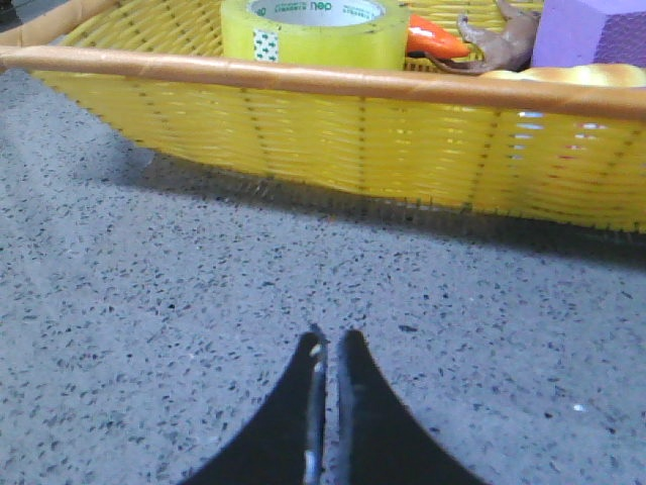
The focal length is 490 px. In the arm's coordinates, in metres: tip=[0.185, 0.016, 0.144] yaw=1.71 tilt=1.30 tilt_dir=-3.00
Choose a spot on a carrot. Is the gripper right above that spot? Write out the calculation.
Carrot: at (427, 37)
Where the gripper would land: (332, 455)
Offset right in the picture ~ 0.073 m
Offset up in the picture ~ 0.274 m
Picture right, in the arm's axes = (cos(yaw), sin(yaw)) = (cos(1.71), sin(1.71)) = (-0.139, 0.990)
Picture up, in the arm's axes = (-sin(yaw), cos(yaw)) = (-0.990, -0.139)
Move = offset right * picture right + offset up * picture up = 0.073 * (-0.139, 0.990) + 0.274 * (-0.990, -0.139) = (-0.281, 0.034) m
Goal = tip + move = (0.185, 0.016) + (-0.281, 0.034) = (-0.096, 0.050) m
Distance to move = sqrt((-0.281)**2 + 0.034**2) = 0.283 m
Lined up (within 0.02 m)? 0.283 >= 0.02, so no
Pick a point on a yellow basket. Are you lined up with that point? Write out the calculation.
Yellow basket: at (539, 151)
Where the gripper would land: (332, 455)
Offset right in the picture ~ 0.075 m
Offset up in the picture ~ 0.080 m
Picture right, in the arm's axes = (cos(yaw), sin(yaw)) = (cos(1.71), sin(1.71)) = (-0.139, 0.990)
Picture up, in the arm's axes = (-sin(yaw), cos(yaw)) = (-0.990, -0.139)
Move = offset right * picture right + offset up * picture up = 0.075 * (-0.139, 0.990) + 0.080 * (-0.990, -0.139) = (-0.090, 0.063) m
Goal = tip + move = (0.185, 0.016) + (-0.090, 0.063) = (0.095, 0.079) m
Distance to move = sqrt((-0.090)**2 + 0.063**2) = 0.110 m
Lined up (within 0.02 m)? 0.110 >= 0.02, so no
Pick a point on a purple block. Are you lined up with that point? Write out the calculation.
Purple block: at (579, 30)
Where the gripper would land: (332, 455)
Offset right in the picture ~ 0.149 m
Offset up in the picture ~ 0.220 m
Picture right, in the arm's axes = (cos(yaw), sin(yaw)) = (cos(1.71), sin(1.71)) = (-0.139, 0.990)
Picture up, in the arm's axes = (-sin(yaw), cos(yaw)) = (-0.990, -0.139)
Move = offset right * picture right + offset up * picture up = 0.149 * (-0.139, 0.990) + 0.220 * (-0.990, -0.139) = (-0.239, 0.117) m
Goal = tip + move = (0.185, 0.016) + (-0.239, 0.117) = (-0.054, 0.133) m
Distance to move = sqrt((-0.239)**2 + 0.117**2) = 0.266 m
Lined up (within 0.02 m)? 0.266 >= 0.02, so no
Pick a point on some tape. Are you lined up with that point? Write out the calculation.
Tape: at (326, 32)
Where the gripper would land: (332, 455)
Offset right in the picture ~ 0.003 m
Offset up in the picture ~ 0.186 m
Picture right, in the arm's axes = (cos(yaw), sin(yaw)) = (cos(1.71), sin(1.71)) = (-0.139, 0.990)
Picture up, in the arm's axes = (-sin(yaw), cos(yaw)) = (-0.990, -0.139)
Move = offset right * picture right + offset up * picture up = 0.003 * (-0.139, 0.990) + 0.186 * (-0.990, -0.139) = (-0.185, -0.023) m
Goal = tip + move = (0.185, 0.016) + (-0.185, -0.023) = (0.000, -0.007) m
Distance to move = sqrt((-0.185)**2 + (-0.023)**2) = 0.186 m
Lined up (within 0.02 m)? 0.186 >= 0.02, so no
